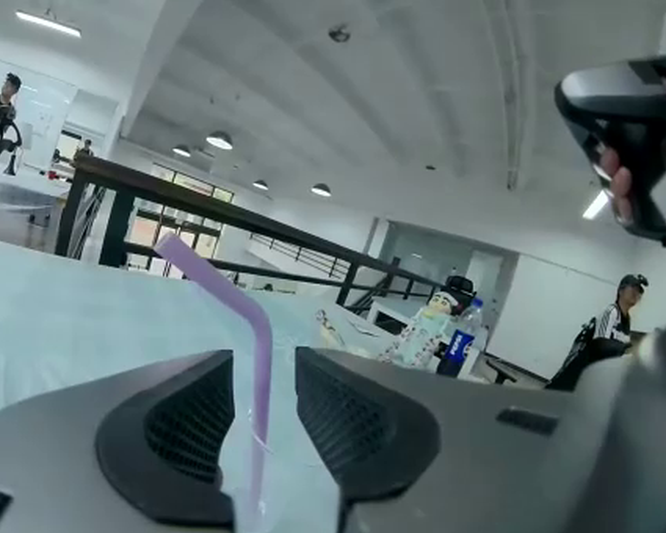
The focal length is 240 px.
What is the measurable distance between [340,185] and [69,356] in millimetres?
6782

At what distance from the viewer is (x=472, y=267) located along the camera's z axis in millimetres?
6206

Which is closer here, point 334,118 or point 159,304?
point 159,304

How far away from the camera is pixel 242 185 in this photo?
6597 mm

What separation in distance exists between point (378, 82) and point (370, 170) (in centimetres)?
311.7

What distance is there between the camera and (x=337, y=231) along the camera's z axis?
21.982 feet

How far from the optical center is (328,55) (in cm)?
262.8

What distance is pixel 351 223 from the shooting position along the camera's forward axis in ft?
21.49

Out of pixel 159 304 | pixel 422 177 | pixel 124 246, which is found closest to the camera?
pixel 159 304

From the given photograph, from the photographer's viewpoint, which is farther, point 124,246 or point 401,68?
point 401,68

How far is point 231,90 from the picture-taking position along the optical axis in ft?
12.11

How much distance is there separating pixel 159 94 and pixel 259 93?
274.4 centimetres

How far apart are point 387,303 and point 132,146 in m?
6.87

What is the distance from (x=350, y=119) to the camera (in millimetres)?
4271

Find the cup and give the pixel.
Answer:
(248, 502)

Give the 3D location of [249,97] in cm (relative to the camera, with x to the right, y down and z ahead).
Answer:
(-154.8, -348.8, 395.2)

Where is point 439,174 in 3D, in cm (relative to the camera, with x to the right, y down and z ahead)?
(256.2, -205.9, 532.8)

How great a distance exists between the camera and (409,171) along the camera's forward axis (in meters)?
5.65
